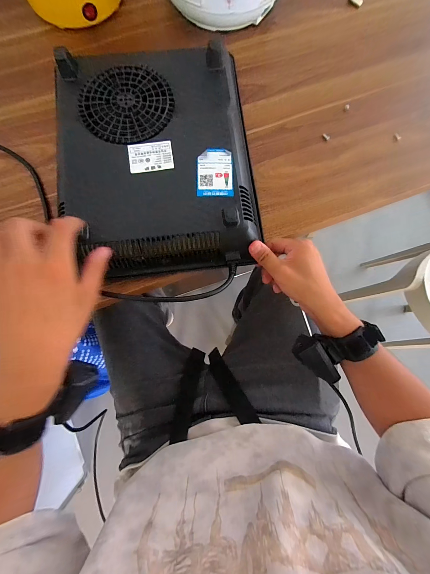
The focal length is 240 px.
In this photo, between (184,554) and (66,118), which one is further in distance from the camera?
(66,118)

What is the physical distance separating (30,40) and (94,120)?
268mm

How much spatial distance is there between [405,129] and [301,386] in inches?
17.72

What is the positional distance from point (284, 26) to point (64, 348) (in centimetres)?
60.8

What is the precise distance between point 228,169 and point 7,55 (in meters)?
0.44

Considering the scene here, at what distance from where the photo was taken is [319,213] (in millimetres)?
359

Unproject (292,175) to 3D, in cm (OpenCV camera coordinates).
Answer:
(11.7, -17.0, 37.1)

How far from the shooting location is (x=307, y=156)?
0.38 metres

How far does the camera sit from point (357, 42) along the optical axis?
42.9 cm

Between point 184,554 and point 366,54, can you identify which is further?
point 366,54

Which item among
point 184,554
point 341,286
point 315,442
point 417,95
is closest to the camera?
point 184,554

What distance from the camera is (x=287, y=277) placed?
0.30 m

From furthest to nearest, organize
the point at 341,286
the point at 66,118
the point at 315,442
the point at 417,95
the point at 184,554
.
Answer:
the point at 341,286 → the point at 417,95 → the point at 315,442 → the point at 66,118 → the point at 184,554

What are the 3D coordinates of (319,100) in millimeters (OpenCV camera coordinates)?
(169, -301, 395)

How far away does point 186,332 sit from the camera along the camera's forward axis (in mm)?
1051

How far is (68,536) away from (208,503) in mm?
152

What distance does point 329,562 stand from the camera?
0.20 metres

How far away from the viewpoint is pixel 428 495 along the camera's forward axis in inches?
9.40

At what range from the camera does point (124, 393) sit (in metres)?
0.47

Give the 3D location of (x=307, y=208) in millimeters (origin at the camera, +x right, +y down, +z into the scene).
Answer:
(137, -116, 360)

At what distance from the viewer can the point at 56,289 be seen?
0.21 metres

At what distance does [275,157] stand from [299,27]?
272 mm
